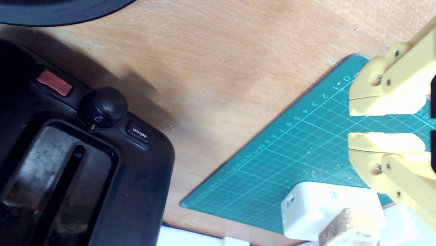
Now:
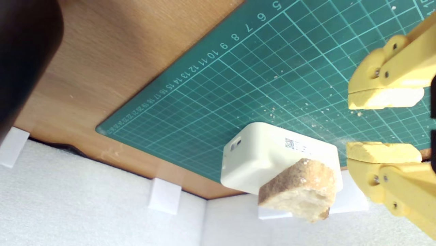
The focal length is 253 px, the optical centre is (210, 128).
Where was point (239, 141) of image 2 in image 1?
[292, 198]
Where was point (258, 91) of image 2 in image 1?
[298, 162]
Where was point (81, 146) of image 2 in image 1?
[167, 218]
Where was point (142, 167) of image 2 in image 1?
[214, 229]
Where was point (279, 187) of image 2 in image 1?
[332, 233]
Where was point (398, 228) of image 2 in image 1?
out of view
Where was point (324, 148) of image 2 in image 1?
[364, 193]
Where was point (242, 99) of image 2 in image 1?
[287, 168]
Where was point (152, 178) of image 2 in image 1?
[222, 237]
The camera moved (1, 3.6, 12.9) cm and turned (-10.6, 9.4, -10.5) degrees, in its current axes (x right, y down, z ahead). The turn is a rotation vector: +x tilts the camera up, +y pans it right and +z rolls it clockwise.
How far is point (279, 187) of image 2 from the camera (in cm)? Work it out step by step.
In image 1: (332, 233)
Lens distortion: small
Corrected for the turn = (332, 233) rotated by (10.6, -9.4, 10.5) degrees = (264, 192)
Shift in x = 264 − 279 = -15 px
Pixels from centre = 264 − 210 = 54 px
Depth = (focal length × move right − pixels from centre × move ahead) ÷ shift = (253 × 1 − 54 × 12.9) ÷ (-15) = (253 − 696.6) ÷ (-15) = -443.6 ÷ (-15) = 29.6 cm
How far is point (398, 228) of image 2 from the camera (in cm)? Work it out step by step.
In image 1: out of view, so can't triangulate
Depth by eye ≈ 35.5 cm
